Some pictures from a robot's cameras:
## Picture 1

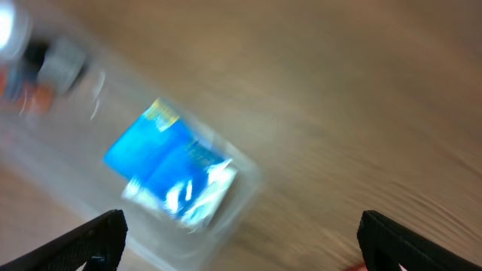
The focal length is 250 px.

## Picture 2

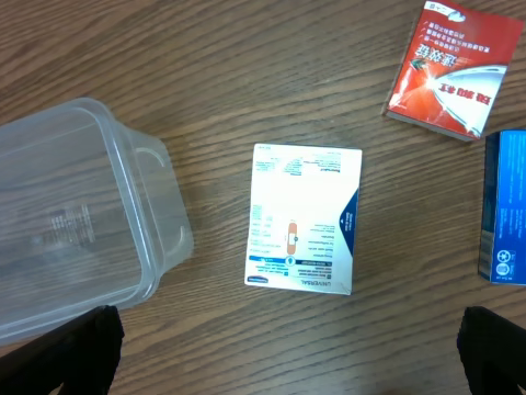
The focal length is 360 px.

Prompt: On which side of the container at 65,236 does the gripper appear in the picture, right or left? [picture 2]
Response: right

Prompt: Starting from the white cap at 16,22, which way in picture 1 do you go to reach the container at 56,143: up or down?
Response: down

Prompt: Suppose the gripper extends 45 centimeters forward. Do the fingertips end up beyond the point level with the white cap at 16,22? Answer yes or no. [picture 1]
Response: yes

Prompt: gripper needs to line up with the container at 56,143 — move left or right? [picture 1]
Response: left

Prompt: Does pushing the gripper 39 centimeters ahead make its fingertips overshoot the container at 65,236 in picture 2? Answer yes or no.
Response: yes

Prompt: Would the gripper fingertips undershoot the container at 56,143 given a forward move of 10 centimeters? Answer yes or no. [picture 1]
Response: yes

